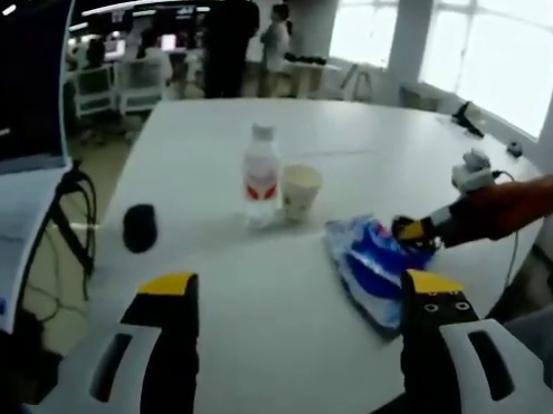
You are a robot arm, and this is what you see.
**Question:** Which way does the blue packet @ [371, 261] slide in the picture if it's pulled away from the black computer mouse, right or left?
(A) right
(B) left
**Answer:** A

**Question:** If I want to set a napkin beside the black computer mouse on the side facing the blue packet @ [371, 261], which side of the black computer mouse is that in the image, left or right?
(A) left
(B) right
**Answer:** B

**Question:** If you convert top-origin pixel y to y-up coordinates using y' = height - y, which has the smaller y', the blue packet @ [371, 261] or the paper cup?
(A) the blue packet
(B) the paper cup
**Answer:** A

